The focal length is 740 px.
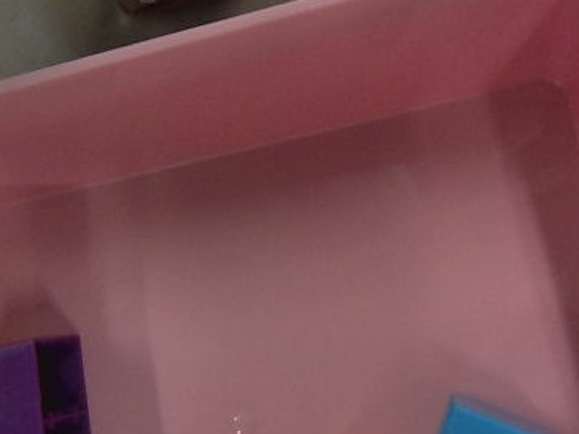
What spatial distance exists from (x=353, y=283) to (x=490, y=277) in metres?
0.05

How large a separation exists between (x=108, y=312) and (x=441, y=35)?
18.4 cm

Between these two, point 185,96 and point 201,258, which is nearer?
point 185,96

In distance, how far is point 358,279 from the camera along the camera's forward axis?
29.4 centimetres

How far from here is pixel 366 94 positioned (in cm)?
27.4

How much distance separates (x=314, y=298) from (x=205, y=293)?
46mm

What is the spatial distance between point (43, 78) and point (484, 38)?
14.2 centimetres

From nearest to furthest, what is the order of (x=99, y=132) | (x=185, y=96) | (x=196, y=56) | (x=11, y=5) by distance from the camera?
(x=196, y=56)
(x=185, y=96)
(x=99, y=132)
(x=11, y=5)

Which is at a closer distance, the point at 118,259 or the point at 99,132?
the point at 99,132

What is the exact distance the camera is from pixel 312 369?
11.62 inches

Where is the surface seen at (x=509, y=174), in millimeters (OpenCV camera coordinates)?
(86, -17, 282)

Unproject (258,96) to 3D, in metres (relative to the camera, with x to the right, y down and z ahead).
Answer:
(-0.011, -0.043, 0.261)

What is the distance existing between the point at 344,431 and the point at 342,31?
0.508 feet

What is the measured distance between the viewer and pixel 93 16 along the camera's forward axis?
344 mm

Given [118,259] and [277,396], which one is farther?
[118,259]

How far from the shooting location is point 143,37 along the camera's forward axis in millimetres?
335

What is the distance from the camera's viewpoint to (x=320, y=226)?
301 millimetres

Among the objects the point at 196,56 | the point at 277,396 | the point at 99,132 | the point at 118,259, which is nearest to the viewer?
the point at 196,56

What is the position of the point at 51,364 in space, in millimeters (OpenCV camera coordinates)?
(-96, 59, 310)

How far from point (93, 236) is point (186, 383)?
0.08m

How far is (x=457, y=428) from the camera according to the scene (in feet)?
0.83

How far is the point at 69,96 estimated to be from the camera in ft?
0.79

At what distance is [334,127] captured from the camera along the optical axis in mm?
304
